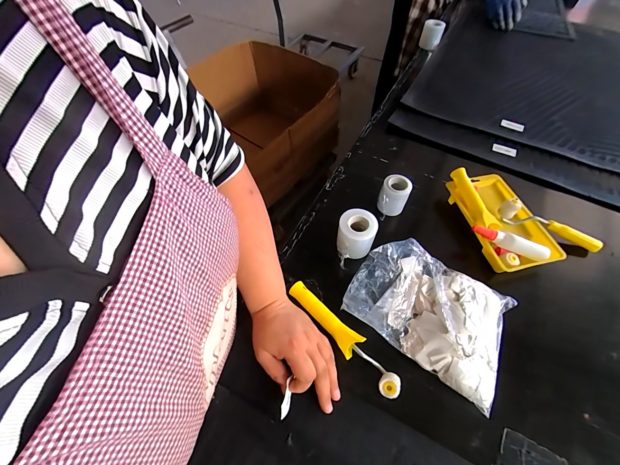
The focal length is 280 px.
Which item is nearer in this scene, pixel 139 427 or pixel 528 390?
pixel 139 427

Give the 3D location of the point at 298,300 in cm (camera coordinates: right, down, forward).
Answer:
(-1.9, 10.7, 44.0)

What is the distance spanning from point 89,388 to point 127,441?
5.0 cm

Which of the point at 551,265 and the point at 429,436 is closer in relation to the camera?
the point at 429,436

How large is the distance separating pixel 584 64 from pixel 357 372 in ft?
3.62

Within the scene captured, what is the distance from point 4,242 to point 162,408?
146 mm

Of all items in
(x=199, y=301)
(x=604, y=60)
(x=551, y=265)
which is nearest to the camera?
(x=199, y=301)

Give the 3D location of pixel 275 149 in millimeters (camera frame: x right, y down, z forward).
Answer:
(-146, -349, 1164)

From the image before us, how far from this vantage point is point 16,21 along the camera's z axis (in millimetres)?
145

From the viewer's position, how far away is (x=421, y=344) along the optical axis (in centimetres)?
39.0

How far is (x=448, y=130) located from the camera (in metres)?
0.69

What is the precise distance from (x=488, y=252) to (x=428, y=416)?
11.24 inches

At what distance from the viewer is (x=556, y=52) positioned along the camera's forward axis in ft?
2.76

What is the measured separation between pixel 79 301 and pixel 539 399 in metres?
0.53

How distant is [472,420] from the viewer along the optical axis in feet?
1.19

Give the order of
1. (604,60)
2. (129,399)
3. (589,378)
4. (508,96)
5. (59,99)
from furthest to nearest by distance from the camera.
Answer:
1. (604,60)
2. (508,96)
3. (589,378)
4. (129,399)
5. (59,99)

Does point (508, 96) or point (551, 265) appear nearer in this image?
point (551, 265)

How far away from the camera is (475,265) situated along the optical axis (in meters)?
0.54

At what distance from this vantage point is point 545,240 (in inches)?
19.20

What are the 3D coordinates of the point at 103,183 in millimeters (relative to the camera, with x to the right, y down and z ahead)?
(-132, -31, 177)

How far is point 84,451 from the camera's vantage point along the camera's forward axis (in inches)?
6.29

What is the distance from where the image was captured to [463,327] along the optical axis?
1.260 feet

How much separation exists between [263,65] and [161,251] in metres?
1.69
